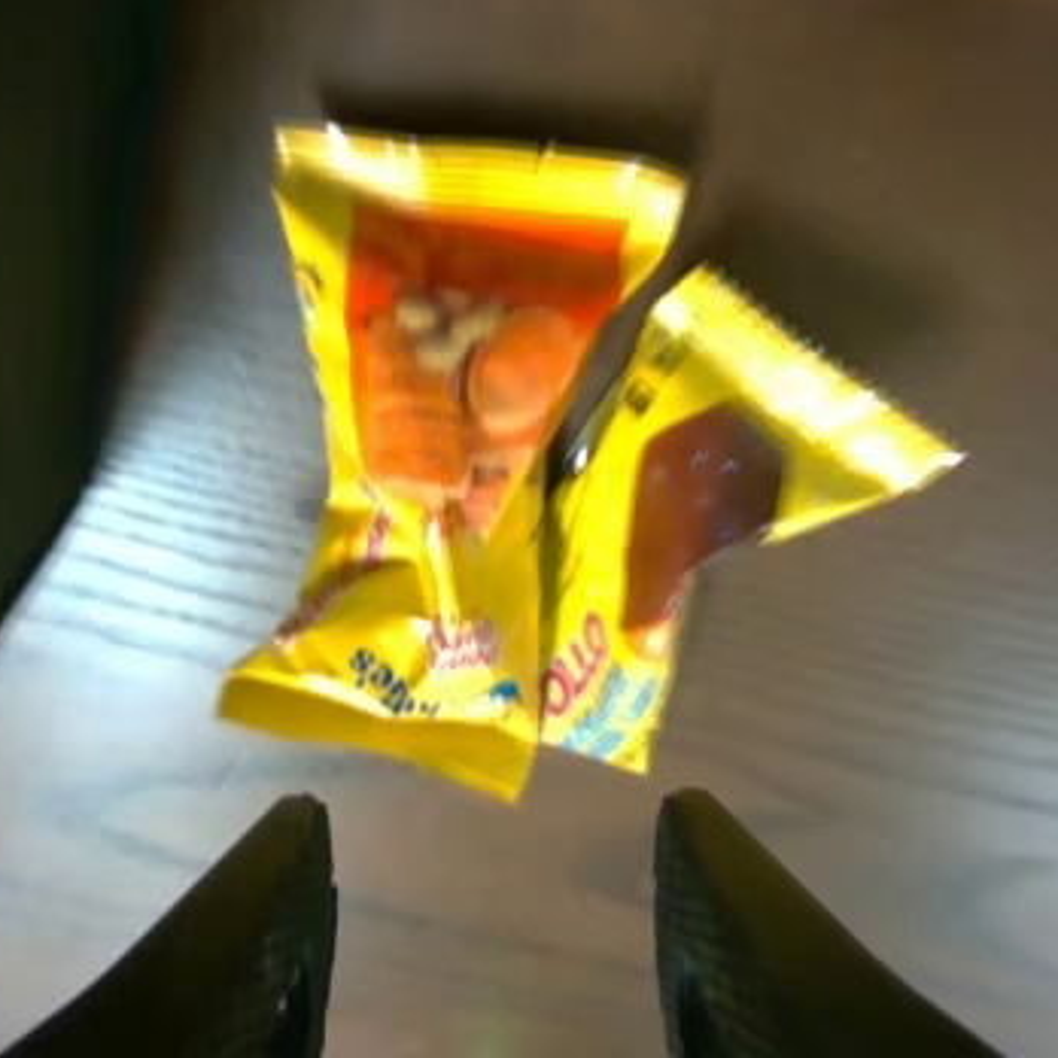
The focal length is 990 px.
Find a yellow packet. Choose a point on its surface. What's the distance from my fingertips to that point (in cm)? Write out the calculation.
Where the fingertips would meet: pixel (478, 868), depth: about 9.5 cm
Yellow packet: pixel (472, 247), depth: about 15.9 cm
Forward = object depth - fingertip depth = 15.9 - 9.5 = 6.4 cm
Right of the fingertips: about -0.1 cm
Down from the fingertips: about -7.6 cm
Distance = sqrt(forward^2 + right^2 + down^2) = sqrt(6.4^2 + (-0.1)^2 + (-7.6)^2) = 9.9 cm
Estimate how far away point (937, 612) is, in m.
0.22
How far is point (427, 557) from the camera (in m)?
0.18
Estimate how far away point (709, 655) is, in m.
0.23
